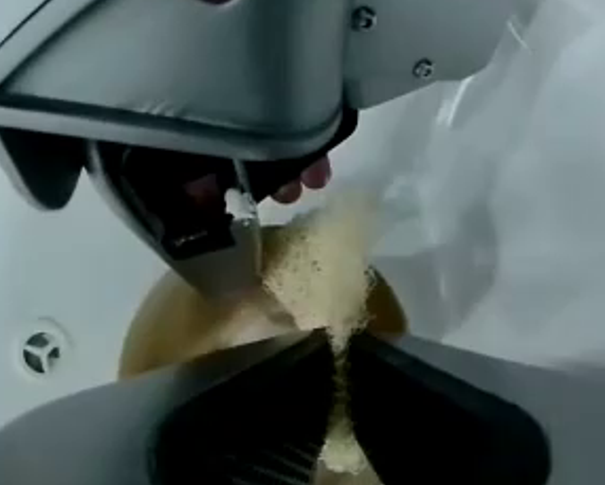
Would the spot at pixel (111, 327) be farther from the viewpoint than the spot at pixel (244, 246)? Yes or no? yes
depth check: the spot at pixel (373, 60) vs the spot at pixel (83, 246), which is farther the spot at pixel (83, 246)
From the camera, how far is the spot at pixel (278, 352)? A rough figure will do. about 0.08 metres
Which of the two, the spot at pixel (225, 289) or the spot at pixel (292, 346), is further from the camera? the spot at pixel (225, 289)
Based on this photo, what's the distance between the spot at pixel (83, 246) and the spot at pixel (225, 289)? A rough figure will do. about 0.08 metres
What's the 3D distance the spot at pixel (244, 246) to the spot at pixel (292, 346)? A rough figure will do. about 0.04 metres
